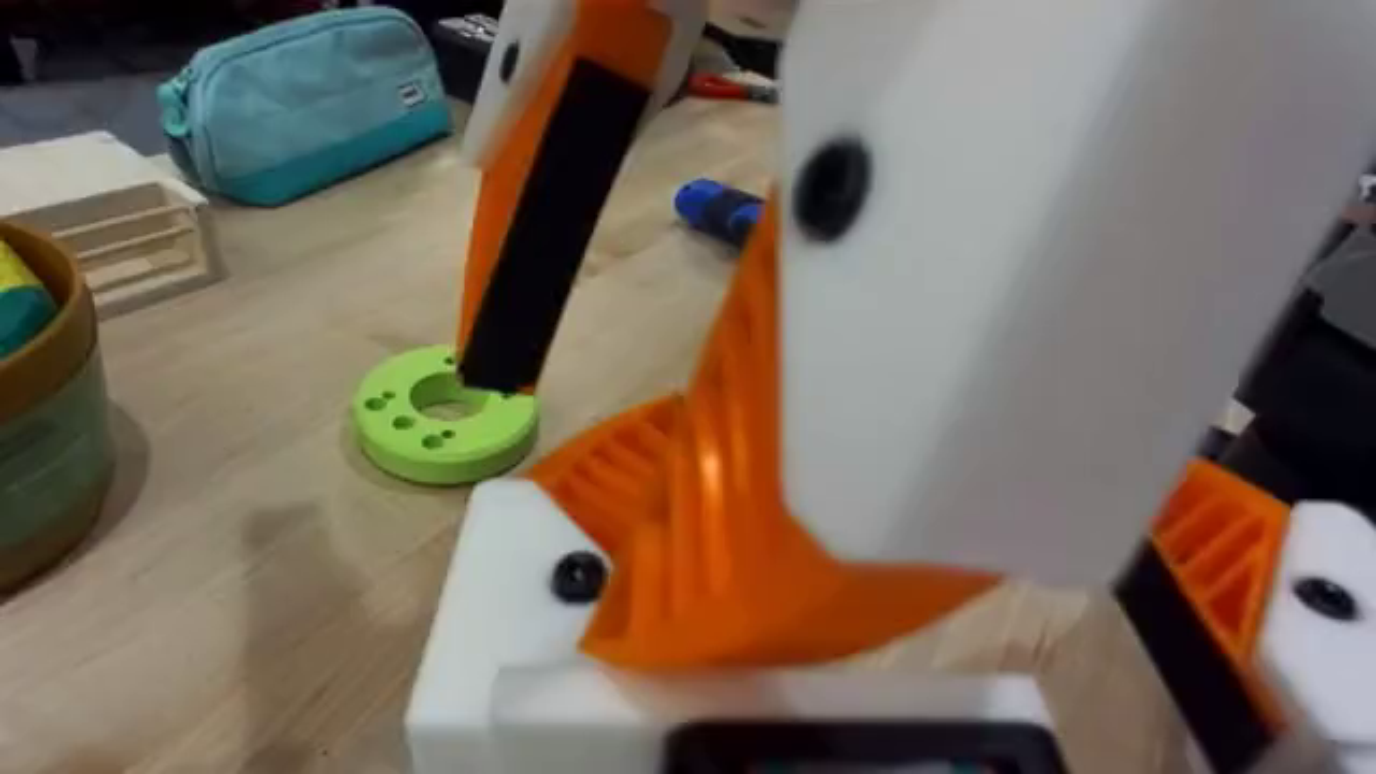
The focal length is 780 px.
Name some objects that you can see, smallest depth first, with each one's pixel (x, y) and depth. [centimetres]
brown and green cup: [56, 448]; 27.9 cm
green round disc: [413, 418]; 37.3 cm
white wooden box: [140, 235]; 43.6 cm
teal pencil case: [282, 112]; 53.0 cm
red tool: [706, 87]; 87.6 cm

